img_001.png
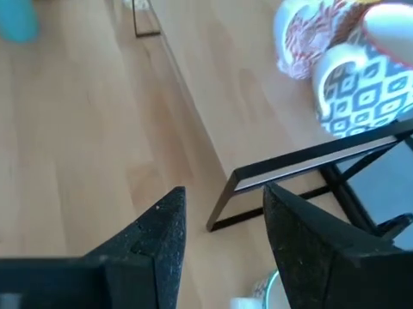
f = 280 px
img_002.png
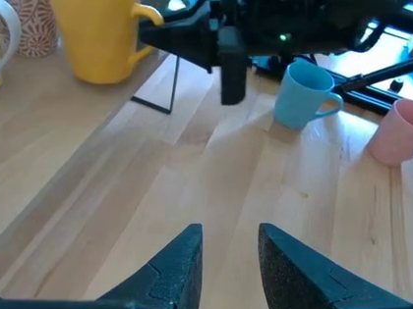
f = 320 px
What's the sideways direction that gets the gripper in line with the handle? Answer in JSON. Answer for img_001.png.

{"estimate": "right"}

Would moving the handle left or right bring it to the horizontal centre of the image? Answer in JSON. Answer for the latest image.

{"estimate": "right"}

